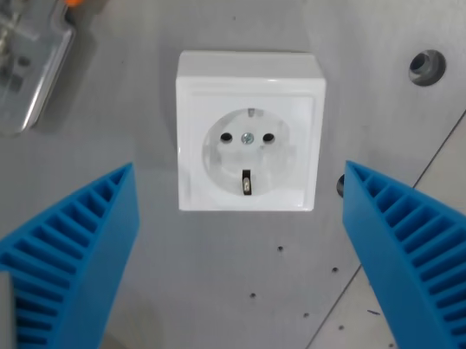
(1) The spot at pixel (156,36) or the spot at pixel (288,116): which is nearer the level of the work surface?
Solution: The spot at pixel (156,36).
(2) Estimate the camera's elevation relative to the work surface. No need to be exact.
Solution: 0.25 meters.
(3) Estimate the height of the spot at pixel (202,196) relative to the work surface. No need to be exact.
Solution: 0.05 meters.
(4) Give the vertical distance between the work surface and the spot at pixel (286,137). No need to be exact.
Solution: 0.04 meters.
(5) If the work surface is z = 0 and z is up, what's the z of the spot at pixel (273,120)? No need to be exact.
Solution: 0.04 meters.
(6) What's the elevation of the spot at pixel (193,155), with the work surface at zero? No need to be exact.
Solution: 0.05 meters.
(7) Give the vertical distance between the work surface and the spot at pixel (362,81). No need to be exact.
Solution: 0.00 meters.
